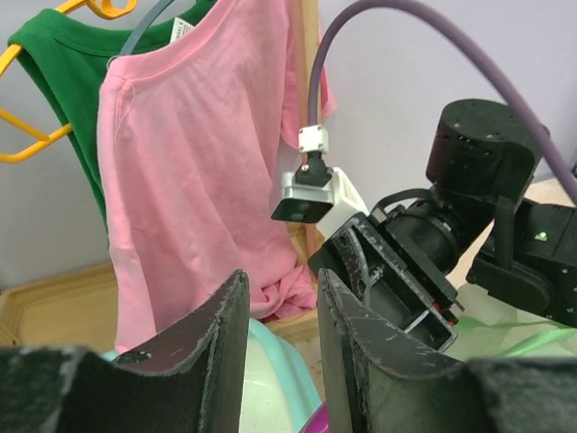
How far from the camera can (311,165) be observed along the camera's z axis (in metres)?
0.292

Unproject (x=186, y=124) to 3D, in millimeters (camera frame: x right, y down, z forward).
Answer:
(-96, -87, 381)

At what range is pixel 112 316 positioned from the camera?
67.4 centimetres

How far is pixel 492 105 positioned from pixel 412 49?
1.322ft

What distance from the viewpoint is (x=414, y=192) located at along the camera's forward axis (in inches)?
13.41

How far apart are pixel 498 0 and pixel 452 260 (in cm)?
53.0

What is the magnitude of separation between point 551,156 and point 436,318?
0.396 ft

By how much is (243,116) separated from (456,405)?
454 millimetres

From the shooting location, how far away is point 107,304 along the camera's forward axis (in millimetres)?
692

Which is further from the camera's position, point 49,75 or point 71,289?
point 71,289

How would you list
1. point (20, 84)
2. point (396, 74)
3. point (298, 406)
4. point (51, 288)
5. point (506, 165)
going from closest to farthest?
point (506, 165) < point (298, 406) < point (20, 84) < point (396, 74) < point (51, 288)

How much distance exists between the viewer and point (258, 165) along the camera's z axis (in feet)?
1.686

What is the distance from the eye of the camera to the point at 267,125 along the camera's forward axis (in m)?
0.565

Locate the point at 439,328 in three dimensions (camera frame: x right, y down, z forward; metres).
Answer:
(0.096, 0.071, 0.257)

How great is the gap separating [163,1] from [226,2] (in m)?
0.079

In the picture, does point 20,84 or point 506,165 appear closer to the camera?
point 506,165

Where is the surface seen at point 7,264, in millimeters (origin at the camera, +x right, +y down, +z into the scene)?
(-478, 81, 673)

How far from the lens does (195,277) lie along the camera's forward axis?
429mm

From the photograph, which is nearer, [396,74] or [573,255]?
[573,255]

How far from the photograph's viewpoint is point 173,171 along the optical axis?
37.3 centimetres

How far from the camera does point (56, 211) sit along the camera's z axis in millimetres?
643

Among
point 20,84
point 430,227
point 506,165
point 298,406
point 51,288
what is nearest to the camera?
point 506,165

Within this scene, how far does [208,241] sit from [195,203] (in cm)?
4.8
